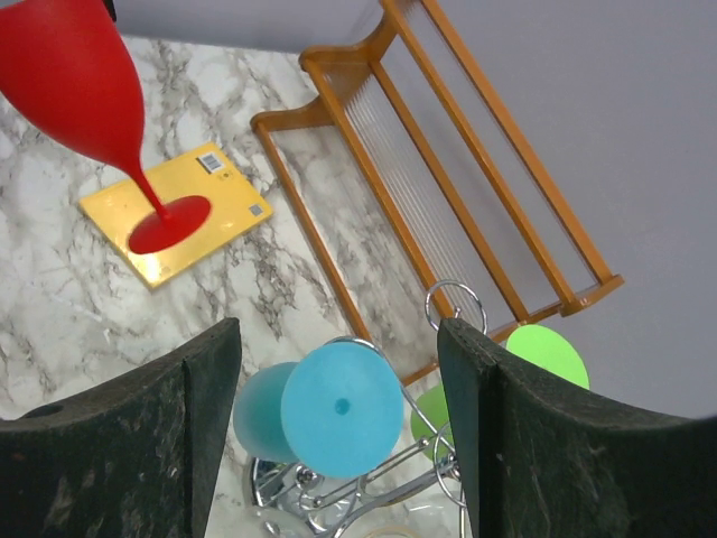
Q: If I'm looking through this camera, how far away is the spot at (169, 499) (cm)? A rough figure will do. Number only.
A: 9
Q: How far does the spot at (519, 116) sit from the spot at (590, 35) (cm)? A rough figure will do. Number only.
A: 14
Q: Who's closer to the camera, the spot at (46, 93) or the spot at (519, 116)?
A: spot at (46, 93)
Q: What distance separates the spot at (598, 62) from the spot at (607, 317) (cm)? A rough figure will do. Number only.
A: 34
